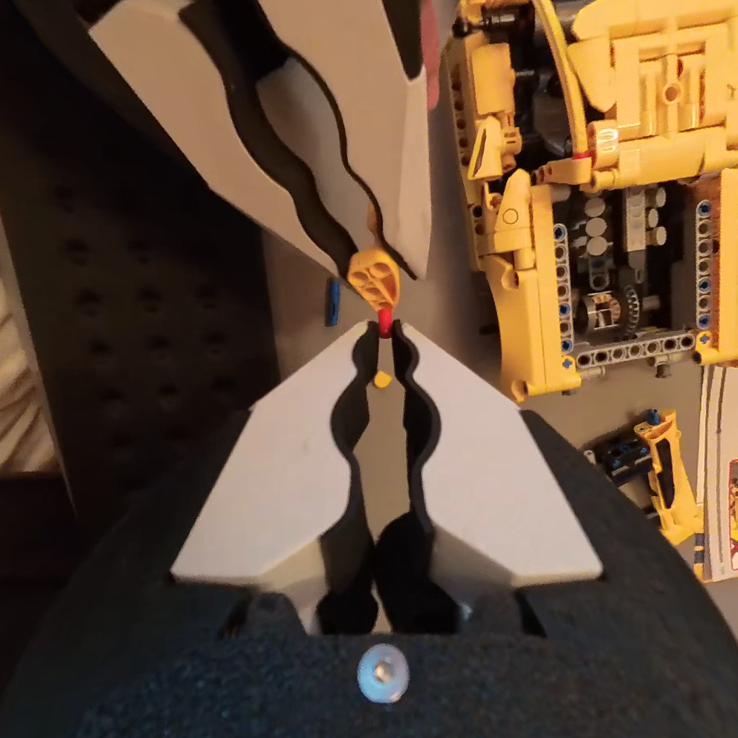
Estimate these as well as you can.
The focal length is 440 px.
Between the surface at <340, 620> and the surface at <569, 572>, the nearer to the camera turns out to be the surface at <569, 572>.
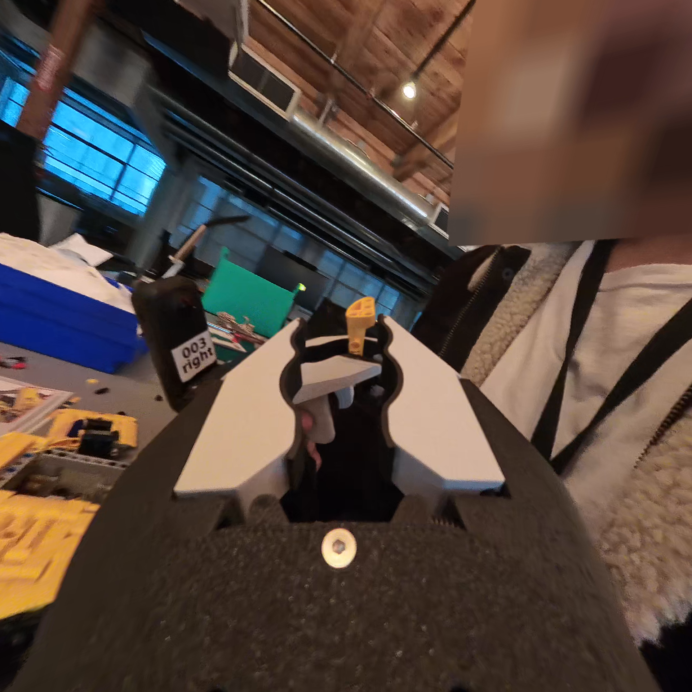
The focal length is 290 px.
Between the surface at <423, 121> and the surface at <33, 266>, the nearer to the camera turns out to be the surface at <33, 266>.
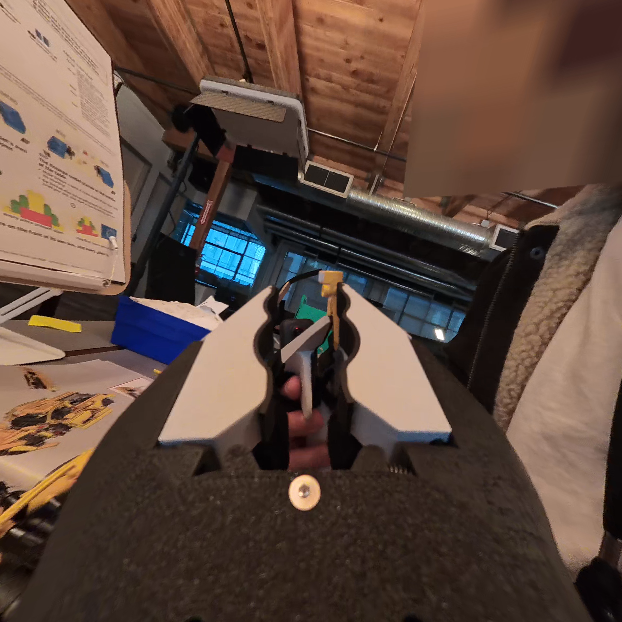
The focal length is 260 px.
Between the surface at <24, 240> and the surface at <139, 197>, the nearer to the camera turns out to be the surface at <24, 240>.
